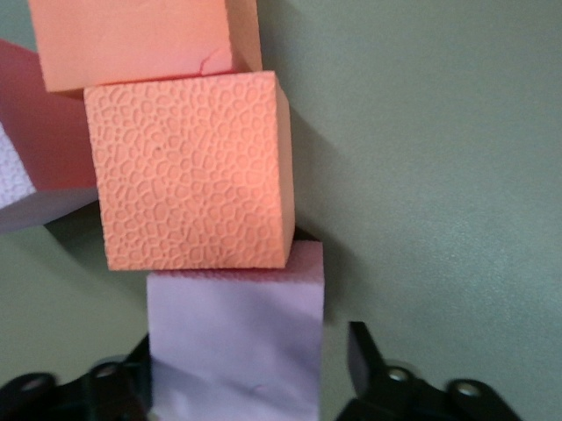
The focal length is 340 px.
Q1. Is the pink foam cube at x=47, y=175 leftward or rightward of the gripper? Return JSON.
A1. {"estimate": "left"}

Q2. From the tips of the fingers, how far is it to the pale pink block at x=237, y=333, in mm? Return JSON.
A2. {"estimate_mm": 55}

